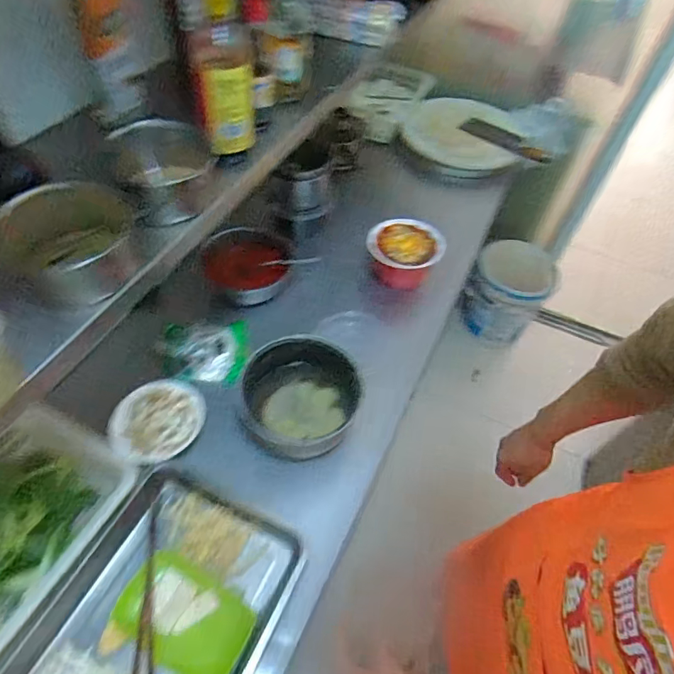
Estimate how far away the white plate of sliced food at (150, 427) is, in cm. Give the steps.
Edge pixels: (108, 422), (205, 422)
Physical span ≈ 16.5 cm
Span in the image = 205 − 108 = 97 px
Focal length ≈ 480 px
Depth = focal length × physical span ÷ span in the image = 480 × 16.5 ÷ 97 = 81.6 cm
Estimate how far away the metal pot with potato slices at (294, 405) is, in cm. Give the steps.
Edge pixels: (301, 334), (301, 461)
Physical span ≈ 22.8 cm
Span in the image = 461 − 334 = 127 px
Depth = focal length × physical span ÷ span in the image = 480 × 22.8 ÷ 127 = 86.2 cm
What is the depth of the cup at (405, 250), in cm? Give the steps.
Edge pixels: (365, 246), (446, 246)
Physical span ≈ 18.4 cm
Span in the image = 446 − 365 = 81 px
Depth = focal length × physical span ÷ span in the image = 480 × 18.4 ÷ 81 = 109.0 cm
